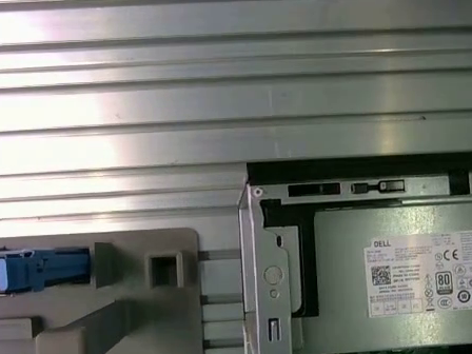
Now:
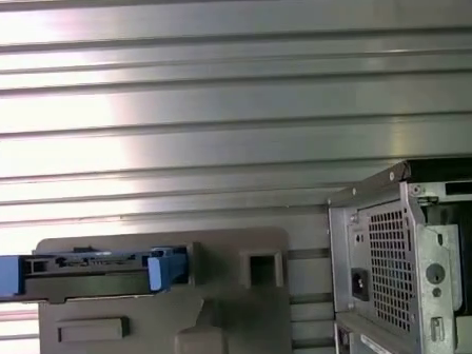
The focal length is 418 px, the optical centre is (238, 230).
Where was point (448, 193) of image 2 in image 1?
[291, 195]
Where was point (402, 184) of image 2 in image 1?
[248, 187]
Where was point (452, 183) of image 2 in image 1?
[295, 186]
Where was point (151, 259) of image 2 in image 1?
[0, 260]
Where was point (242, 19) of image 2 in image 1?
[157, 23]
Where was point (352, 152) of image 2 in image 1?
[265, 153]
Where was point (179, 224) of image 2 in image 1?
[93, 226]
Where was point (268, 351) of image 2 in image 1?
[179, 350]
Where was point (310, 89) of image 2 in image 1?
[224, 91]
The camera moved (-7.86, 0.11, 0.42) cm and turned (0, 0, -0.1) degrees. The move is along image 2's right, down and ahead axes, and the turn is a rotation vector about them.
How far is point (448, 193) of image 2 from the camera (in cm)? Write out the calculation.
Same point in image 1: (291, 195)
Lens distortion: small
With the camera's turn undone = (291, 195) rotated by (0, 0, 0.1) degrees = (291, 195)
Disparity in x = 291 − 448 = -157 px
Pixels from centre = 291 − 238 = 53 px
Depth = (focal length × move right − pixels from centre × move ahead) ÷ disparity = (418 × (-7.86) − 53 × 0.42) ÷ (-157) = (-3285.48 − 22.26) ÷ (-157) = -3307.74 ÷ (-157) = 21.1 cm
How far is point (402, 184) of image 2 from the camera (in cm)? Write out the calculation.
Same point in image 1: (248, 187)
Lens distortion: small
With the camera's turn undone = (248, 187) rotated by (0, 0, 0.1) degrees = (248, 187)
Disparity in x = 248 − 402 = -154 px
Pixels from centre = 248 − 238 = 10 px
Depth = (focal length × move right − pixels from centre × move ahead) ÷ disparity = (418 × (-7.86) − 10 × 0.42) ÷ (-154) = (-3285.48 − 4.2) ÷ (-154) = -3289.68 ÷ (-154) = 21.4 cm
